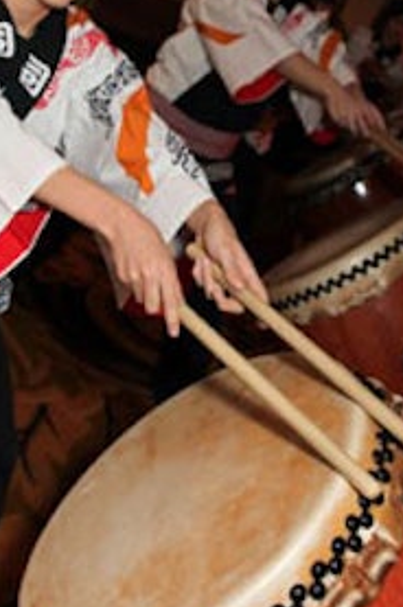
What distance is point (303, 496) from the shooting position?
115 cm

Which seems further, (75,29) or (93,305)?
(93,305)

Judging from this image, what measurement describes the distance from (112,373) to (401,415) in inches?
73.3

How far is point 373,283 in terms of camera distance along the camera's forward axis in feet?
6.50

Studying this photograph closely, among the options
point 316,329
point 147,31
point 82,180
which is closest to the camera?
point 82,180

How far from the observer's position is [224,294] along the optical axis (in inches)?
58.0

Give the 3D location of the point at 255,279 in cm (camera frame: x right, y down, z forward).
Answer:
(8, -4, 142)

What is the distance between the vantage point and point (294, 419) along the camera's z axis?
43.6 inches

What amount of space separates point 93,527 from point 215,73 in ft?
5.43

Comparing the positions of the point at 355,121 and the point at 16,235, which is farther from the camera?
the point at 355,121

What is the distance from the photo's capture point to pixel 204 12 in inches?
99.0

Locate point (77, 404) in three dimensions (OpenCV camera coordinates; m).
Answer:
(-0.37, 0.30, 2.86)

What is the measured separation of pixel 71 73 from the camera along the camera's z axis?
1.58 m

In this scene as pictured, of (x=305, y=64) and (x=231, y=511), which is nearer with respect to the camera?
(x=231, y=511)

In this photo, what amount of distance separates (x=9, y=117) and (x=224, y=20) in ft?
4.38

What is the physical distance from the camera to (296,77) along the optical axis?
8.14ft

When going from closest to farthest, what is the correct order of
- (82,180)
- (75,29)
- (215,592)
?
(215,592), (82,180), (75,29)

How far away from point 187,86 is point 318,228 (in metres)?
0.56

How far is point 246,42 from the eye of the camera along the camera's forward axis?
8.07ft

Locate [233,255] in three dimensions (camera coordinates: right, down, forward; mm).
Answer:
(50, -76, 1458)

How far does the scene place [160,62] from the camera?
8.82 ft

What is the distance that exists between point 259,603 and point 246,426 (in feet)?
0.95

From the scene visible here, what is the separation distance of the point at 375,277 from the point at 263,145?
4.35 ft
